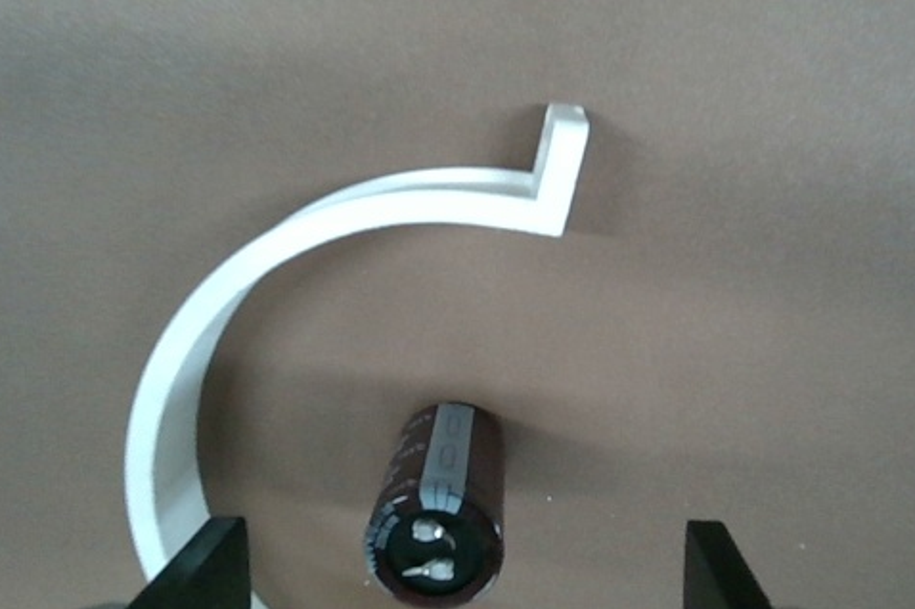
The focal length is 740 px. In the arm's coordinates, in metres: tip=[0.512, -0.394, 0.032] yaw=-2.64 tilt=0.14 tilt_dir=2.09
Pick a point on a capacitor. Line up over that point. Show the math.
Capacitor: at (433, 542)
Going straight down, the gripper lands at: (466, 562)
Error right in the image: about -0.006 m
Error up in the image: about 0.011 m
Image right, in the arm's axes = (cos(yaw), sin(yaw)) = (cos(-2.64), sin(-2.64)) = (-0.877, -0.481)
Image up, in the arm's axes = (-sin(yaw), cos(yaw)) = (0.481, -0.877)
Move = error right * image right + error up * image up = -0.006 * (-0.877, -0.481) + 0.011 * (0.481, -0.877) = (0.011, -0.007) m
Target = tip + move = (0.512, -0.394) + (0.011, -0.007) = (0.523, -0.401) m
Distance to move = sqrt(0.011^2 + (-0.007)^2) = 0.013 m
Lined up before the move (within 0.02 m)? 0.013 < 0.02, so yes
